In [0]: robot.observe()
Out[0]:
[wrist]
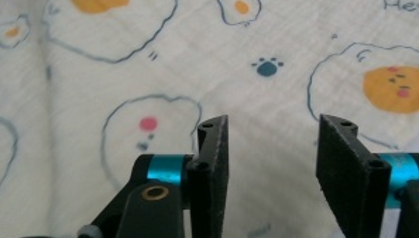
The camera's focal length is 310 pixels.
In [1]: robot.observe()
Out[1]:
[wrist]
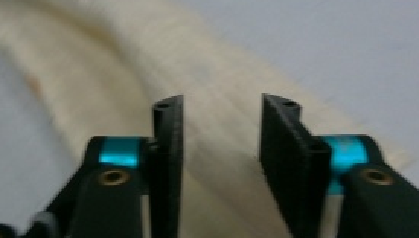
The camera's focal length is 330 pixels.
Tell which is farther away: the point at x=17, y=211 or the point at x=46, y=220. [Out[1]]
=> point at x=17, y=211
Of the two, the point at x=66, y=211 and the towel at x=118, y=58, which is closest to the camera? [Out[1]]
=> point at x=66, y=211
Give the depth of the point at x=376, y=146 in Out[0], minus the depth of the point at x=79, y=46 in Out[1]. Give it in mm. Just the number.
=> -81
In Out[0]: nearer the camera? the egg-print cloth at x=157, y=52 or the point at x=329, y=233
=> point at x=329, y=233
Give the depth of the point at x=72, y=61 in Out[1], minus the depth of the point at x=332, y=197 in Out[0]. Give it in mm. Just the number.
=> 113
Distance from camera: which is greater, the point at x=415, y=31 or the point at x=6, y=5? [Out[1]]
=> point at x=6, y=5
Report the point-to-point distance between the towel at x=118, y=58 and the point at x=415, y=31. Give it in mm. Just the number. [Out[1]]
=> 183
